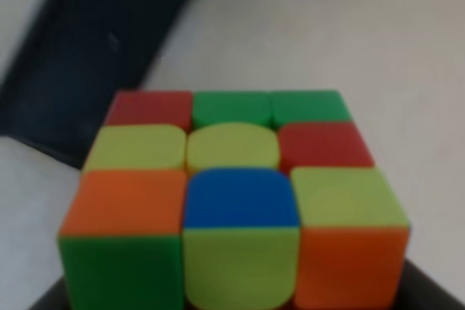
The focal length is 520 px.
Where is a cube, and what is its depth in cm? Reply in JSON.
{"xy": [355, 222], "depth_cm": 8.5}
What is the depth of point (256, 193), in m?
0.09
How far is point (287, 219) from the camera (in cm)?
8.4
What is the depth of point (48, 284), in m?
0.33
